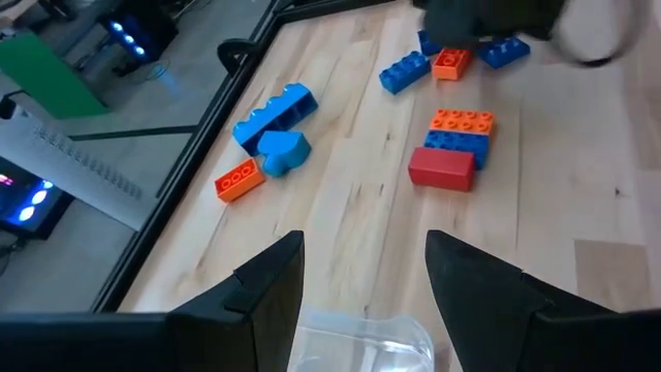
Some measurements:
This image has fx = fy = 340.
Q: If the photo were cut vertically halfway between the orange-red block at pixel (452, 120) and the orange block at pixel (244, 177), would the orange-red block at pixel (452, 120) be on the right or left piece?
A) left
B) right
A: B
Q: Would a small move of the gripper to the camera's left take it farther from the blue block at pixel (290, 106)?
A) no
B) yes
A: A
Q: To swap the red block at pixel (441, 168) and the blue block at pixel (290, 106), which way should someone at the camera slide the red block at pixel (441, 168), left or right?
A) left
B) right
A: A
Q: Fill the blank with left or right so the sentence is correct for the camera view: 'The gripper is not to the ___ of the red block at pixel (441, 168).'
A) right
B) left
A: A
